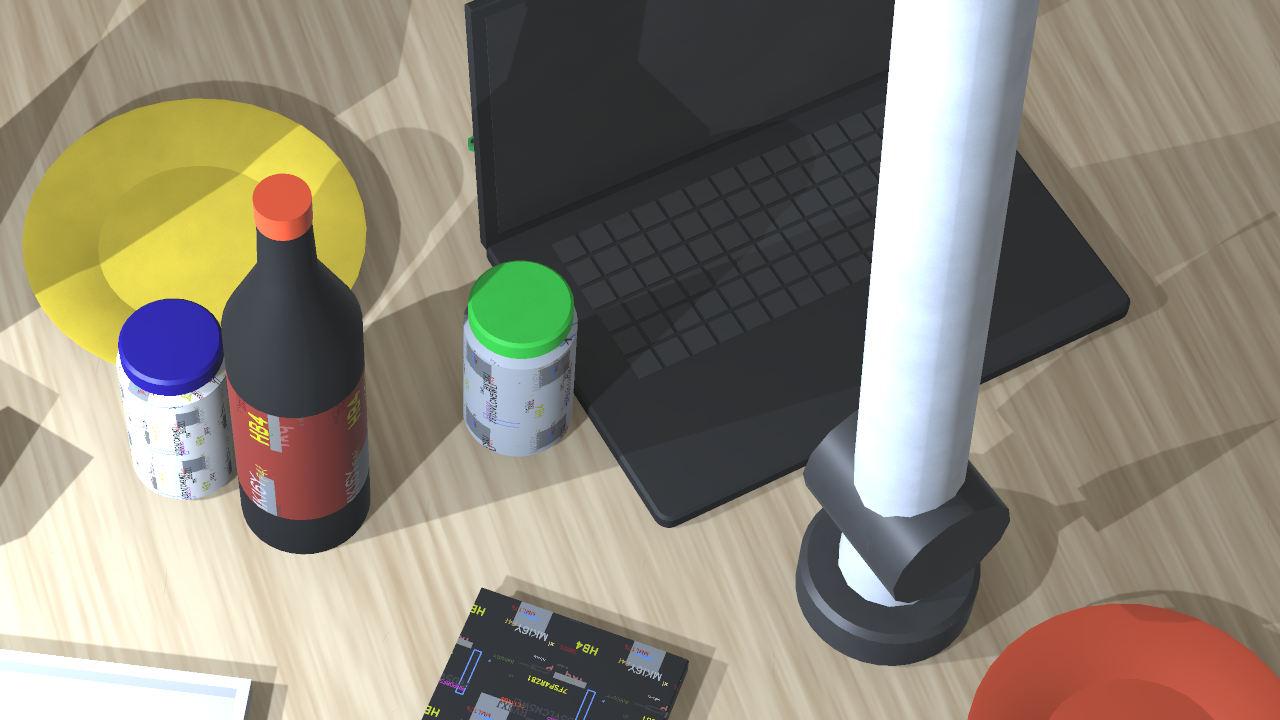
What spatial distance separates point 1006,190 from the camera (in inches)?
56.43

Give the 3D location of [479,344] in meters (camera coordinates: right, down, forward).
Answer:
(-0.091, -0.009, 1.764)

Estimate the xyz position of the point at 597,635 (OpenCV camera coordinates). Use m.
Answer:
(-0.024, 0.157, 1.769)

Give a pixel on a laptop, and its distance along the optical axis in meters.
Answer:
[724,223], 1.932 meters

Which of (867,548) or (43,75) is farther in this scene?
(43,75)

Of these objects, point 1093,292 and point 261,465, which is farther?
point 1093,292

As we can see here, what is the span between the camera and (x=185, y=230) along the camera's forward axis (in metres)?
1.919

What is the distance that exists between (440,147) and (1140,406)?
0.468 metres

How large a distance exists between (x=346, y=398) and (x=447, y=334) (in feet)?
0.697

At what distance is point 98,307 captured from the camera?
1.878 meters

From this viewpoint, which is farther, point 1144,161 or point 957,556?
point 1144,161

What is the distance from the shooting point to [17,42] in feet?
6.553

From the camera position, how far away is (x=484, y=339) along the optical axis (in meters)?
1.753

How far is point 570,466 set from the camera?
1845 millimetres

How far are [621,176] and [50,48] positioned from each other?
383 millimetres

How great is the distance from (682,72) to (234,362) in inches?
14.94

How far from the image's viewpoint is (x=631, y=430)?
184.7 centimetres

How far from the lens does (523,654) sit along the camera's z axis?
1760 mm
